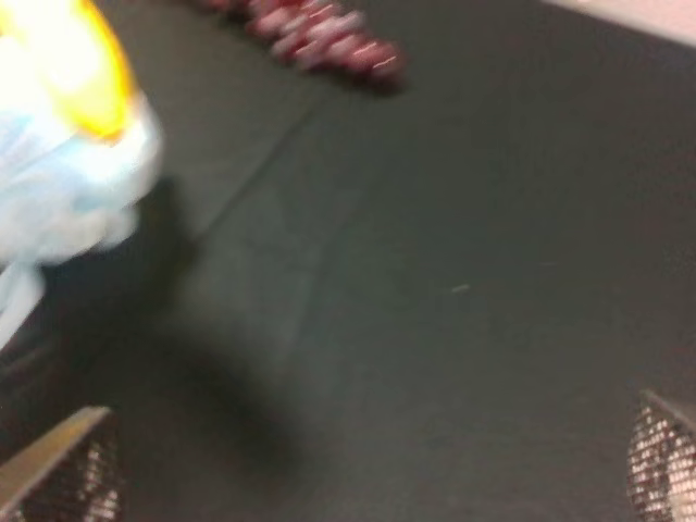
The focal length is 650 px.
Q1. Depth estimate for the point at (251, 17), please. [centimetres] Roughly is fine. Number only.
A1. 55

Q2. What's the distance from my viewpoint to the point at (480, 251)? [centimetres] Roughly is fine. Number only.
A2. 45

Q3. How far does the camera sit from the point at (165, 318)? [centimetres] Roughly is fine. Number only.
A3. 41

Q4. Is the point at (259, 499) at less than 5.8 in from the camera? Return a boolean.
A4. False

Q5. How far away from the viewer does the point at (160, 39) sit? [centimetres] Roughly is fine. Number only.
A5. 56

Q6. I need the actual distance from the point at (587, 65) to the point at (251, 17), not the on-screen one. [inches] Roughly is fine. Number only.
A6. 11

